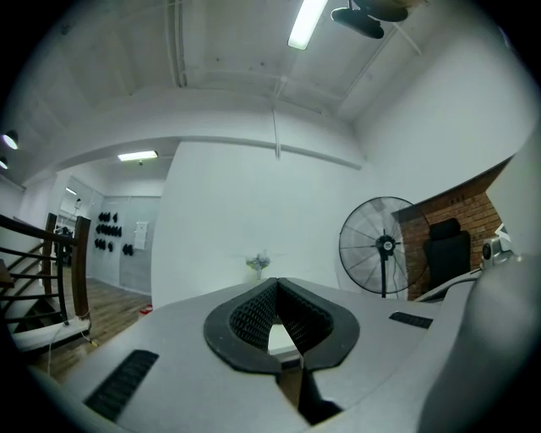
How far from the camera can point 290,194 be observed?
1.18m

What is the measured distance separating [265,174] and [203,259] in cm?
89.8

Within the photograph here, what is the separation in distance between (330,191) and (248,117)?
1.29m

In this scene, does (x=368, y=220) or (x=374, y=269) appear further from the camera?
(x=368, y=220)

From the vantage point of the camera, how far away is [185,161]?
101.8 cm

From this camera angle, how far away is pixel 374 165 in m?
1.50

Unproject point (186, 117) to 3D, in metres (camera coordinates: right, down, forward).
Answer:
(-1.012, -1.152, 1.105)

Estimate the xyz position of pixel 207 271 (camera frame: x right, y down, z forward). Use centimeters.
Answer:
(-47.8, 40.4, 83.5)

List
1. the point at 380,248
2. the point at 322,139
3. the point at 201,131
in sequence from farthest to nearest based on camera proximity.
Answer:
the point at 322,139
the point at 201,131
the point at 380,248

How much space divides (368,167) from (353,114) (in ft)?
3.34

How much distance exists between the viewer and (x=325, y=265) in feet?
3.51

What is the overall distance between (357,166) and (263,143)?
132.3 cm

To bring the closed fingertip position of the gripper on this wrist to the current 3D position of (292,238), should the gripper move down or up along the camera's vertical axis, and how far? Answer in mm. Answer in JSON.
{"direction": "down", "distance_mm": 141}

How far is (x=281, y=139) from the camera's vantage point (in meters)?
1.29

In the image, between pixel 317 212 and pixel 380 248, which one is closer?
pixel 380 248

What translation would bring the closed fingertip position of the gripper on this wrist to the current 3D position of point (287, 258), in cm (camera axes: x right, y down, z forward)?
(11.4, 29.2, 89.7)

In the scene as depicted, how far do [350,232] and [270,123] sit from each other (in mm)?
1471

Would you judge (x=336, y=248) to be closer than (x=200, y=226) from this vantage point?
No

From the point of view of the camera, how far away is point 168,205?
2.901ft

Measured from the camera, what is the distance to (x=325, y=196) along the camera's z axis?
1.28m

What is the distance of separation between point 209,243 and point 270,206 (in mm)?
580

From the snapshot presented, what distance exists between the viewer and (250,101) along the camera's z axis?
140.7 cm

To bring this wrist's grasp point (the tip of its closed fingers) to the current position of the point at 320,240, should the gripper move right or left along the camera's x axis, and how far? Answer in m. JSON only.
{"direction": "right", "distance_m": 0.435}

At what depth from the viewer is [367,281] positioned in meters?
0.81

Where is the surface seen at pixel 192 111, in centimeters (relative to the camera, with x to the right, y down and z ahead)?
(-99.1, -129.5, 115.2)

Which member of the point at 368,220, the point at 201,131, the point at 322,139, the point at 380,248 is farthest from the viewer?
the point at 322,139

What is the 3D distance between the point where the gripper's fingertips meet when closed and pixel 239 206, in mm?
970
